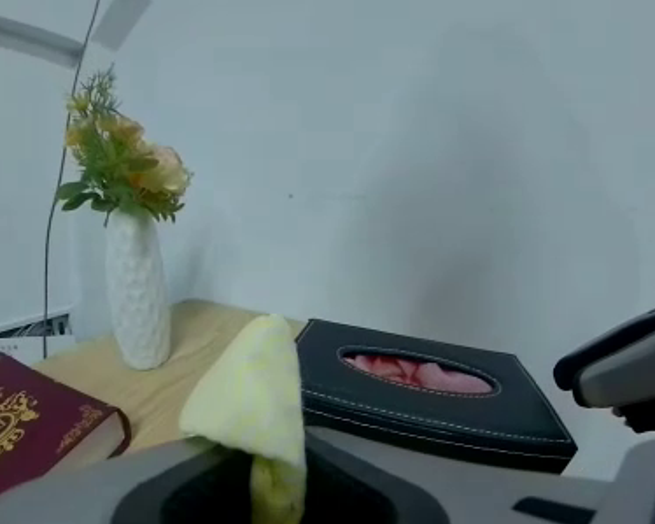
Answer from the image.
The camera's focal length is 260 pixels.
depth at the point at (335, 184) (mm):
463
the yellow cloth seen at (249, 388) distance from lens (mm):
77
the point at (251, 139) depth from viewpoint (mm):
493
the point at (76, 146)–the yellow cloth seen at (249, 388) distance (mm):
309
